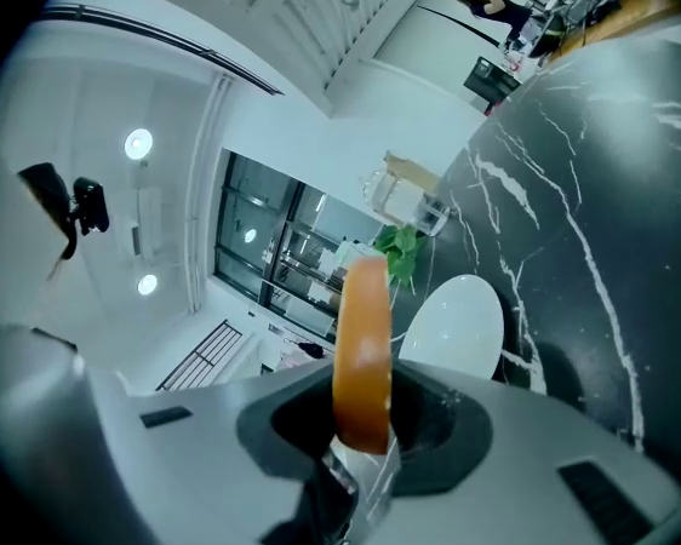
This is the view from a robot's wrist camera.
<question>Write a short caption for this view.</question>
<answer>Gripper holding an orange object beside a marbled counter</answer>
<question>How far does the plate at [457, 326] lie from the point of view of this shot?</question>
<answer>Roughly 15 centimetres.</answer>
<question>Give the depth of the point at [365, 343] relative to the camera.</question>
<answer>Looks like 8 centimetres.</answer>
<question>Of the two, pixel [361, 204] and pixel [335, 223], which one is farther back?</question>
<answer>My answer is pixel [335, 223].</answer>
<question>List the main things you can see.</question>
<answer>I can see an orange object in the gripper, a white dish, a dark marbled surface, a green plant, a clear container, a dark-framed window and ceiling lights.</answer>
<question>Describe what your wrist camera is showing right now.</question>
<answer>The view is tilted, with an orange, elongated object held upright between the grey parts of the gripper. Beyond it are a dark, white-veined marble-look surface, a white oval-looking dish and a green leafy plant. The room behind has white walls, a dark-framed window and round ceiling lights.</answer>
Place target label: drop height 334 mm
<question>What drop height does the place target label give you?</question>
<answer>334 mm</answer>
